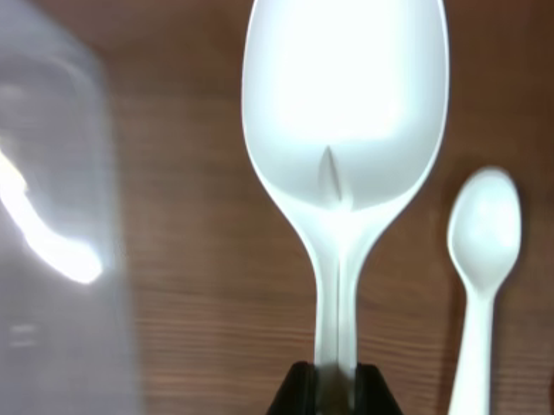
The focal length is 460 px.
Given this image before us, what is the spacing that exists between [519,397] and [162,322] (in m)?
0.177

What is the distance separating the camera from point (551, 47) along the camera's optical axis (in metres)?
0.209

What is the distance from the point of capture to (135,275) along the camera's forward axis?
24.1 cm

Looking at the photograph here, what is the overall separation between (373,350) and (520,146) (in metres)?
0.121

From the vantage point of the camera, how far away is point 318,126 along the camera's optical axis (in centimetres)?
12.7

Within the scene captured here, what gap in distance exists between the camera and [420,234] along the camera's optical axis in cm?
21.5

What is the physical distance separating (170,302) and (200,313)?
0.016 metres

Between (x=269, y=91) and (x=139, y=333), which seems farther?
(x=139, y=333)

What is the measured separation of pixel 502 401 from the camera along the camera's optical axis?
0.203m

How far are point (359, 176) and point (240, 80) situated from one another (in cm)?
13.3

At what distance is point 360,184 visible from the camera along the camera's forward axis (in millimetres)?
123

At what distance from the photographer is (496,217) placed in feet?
0.651

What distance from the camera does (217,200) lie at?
0.236 meters

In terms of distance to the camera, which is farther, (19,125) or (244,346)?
(19,125)

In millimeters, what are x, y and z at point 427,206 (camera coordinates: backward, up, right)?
(-216, 1, 73)

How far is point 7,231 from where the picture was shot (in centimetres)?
25.5

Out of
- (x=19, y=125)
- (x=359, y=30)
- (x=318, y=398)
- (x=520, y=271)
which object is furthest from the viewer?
(x=19, y=125)

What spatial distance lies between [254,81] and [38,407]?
21.1 centimetres

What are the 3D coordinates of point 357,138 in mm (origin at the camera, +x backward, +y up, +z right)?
(-125, 19, 22)

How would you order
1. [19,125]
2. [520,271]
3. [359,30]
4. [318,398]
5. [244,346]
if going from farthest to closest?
[19,125] > [244,346] > [520,271] > [359,30] > [318,398]

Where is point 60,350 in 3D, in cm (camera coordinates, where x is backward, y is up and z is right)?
(-24.6, -7.3, -10.9)

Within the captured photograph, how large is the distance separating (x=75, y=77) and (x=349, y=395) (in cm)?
22.8

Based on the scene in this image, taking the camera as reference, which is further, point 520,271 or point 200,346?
point 200,346
